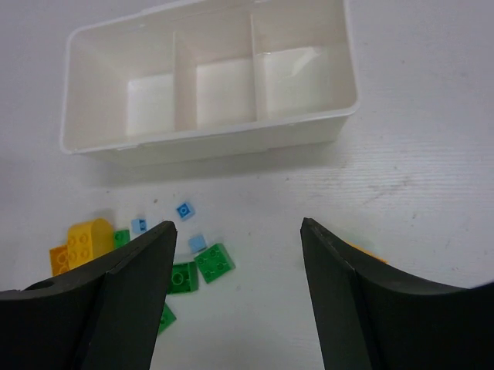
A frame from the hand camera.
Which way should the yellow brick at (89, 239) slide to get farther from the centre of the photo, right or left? left
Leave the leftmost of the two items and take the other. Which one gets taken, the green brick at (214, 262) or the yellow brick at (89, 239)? the green brick
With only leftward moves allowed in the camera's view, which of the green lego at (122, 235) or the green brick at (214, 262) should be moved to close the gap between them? the green brick
